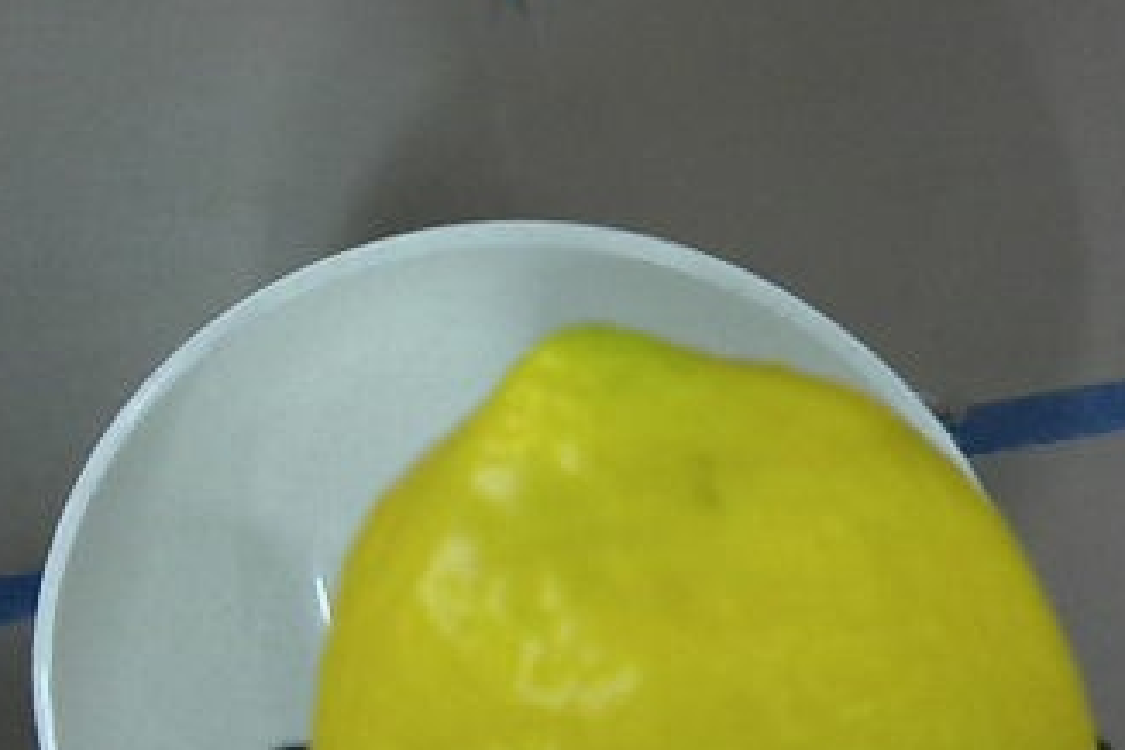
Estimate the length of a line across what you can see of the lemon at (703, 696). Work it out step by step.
Actual size ~ 6.0 cm
Endpoints: (318, 696), (1081, 696)
Size in the image = 1081 - 318 = 763 px
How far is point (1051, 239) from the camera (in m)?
0.30
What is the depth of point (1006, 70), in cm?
29.0
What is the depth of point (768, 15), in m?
0.29
